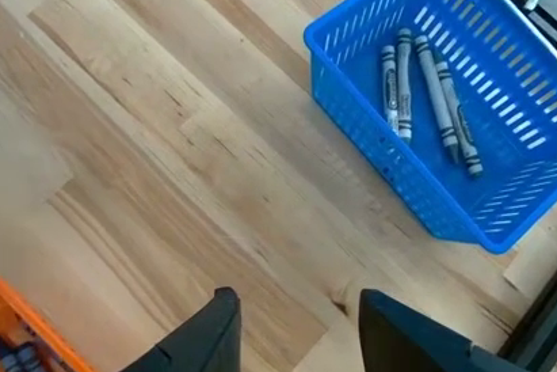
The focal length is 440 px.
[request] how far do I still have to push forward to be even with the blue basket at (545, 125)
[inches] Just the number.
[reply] 7.1
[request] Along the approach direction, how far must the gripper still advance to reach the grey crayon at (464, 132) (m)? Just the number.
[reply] 0.189
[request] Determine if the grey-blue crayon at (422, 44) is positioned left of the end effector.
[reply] no
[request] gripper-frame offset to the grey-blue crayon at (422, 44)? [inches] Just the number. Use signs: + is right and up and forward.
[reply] (3.6, 2.8, 8.6)
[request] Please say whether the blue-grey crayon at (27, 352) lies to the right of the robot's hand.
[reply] no
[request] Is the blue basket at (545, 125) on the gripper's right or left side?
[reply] right
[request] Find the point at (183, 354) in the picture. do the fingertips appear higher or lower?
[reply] higher
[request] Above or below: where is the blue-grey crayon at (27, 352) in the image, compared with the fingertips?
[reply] below
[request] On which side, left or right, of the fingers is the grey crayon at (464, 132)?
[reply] right
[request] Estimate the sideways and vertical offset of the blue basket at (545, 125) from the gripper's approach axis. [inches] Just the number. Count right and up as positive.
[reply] (6.4, 0.9)
